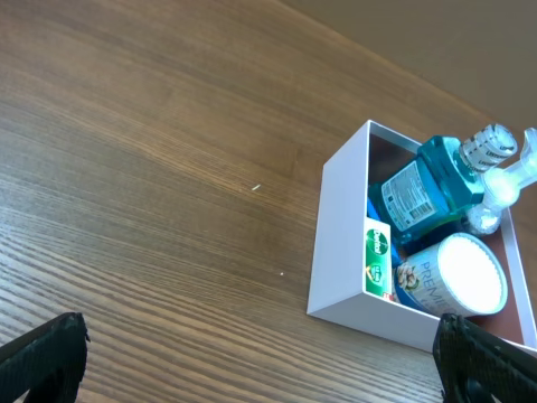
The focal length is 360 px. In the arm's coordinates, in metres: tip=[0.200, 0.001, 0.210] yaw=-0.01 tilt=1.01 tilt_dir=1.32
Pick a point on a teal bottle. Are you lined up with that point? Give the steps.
Teal bottle: at (424, 197)
Spot straight below the gripper: (152, 378)
Offset right in the picture ≈ 0.225 m
Offset up in the picture ≈ 0.163 m
Picture right, in the arm's axes = (cos(yaw), sin(yaw)) = (cos(-0.01), sin(-0.01)) = (1.000, -0.010)
Picture up, in the arm's axes = (-sin(yaw), cos(yaw)) = (0.010, 1.000)
Move = offset right * picture right + offset up * picture up = 0.225 * (1.000, -0.010) + 0.163 * (0.010, 1.000) = (0.227, 0.161) m
Target = tip + move = (0.200, 0.001) + (0.227, 0.161) = (0.427, 0.162) m
Distance to move = sqrt(0.227^2 + 0.161^2) = 0.278 m
Lined up (within 0.02 m)? 0.278 >= 0.02, so no
